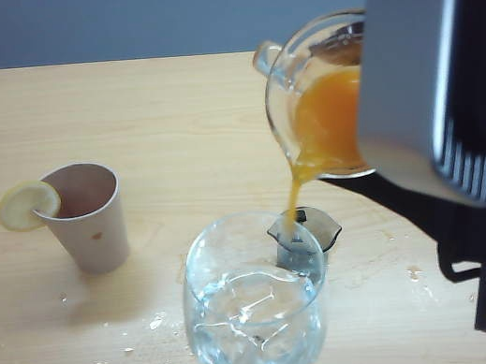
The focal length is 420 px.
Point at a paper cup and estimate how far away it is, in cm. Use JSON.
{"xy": [88, 225], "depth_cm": 37.0}
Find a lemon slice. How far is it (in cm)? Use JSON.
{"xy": [27, 196], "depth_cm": 35.7}
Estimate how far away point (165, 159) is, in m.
0.55
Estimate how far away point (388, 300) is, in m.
0.41
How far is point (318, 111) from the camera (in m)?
0.17
